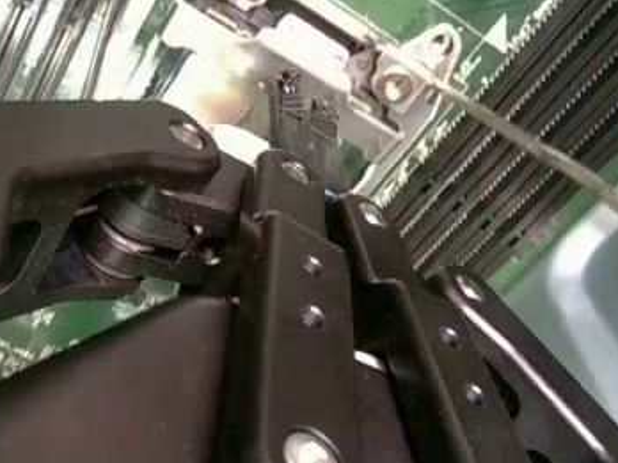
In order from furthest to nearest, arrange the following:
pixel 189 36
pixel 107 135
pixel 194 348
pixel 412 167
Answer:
pixel 412 167 > pixel 189 36 > pixel 107 135 > pixel 194 348

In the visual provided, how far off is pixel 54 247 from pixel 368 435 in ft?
0.172

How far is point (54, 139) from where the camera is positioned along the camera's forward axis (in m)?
0.095

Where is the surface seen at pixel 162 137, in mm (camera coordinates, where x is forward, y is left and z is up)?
(112, 23, 15)

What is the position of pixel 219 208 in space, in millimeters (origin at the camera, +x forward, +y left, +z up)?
(118, 15, 4)

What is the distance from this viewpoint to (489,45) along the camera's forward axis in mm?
170

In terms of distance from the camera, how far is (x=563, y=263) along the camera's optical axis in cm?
19.9

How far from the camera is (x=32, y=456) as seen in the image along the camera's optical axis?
59mm

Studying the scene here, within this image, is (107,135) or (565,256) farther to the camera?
(565,256)

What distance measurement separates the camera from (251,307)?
87mm

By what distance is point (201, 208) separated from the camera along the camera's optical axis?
116 mm

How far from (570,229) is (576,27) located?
0.188 ft

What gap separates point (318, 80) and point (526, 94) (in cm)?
5.2

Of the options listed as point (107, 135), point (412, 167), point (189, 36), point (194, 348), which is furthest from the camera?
point (412, 167)

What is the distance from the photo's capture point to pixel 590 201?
0.196m

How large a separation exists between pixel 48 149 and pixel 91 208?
0.020 m

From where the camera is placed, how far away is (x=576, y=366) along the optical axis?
0.578 feet

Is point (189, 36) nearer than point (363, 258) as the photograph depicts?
No

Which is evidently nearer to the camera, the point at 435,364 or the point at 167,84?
the point at 435,364

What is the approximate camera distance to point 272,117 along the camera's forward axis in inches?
6.00

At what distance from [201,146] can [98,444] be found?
65mm

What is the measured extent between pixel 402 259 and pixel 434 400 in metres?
0.039

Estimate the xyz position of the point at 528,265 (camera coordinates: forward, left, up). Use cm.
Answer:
(20.4, -6.1, -1.0)
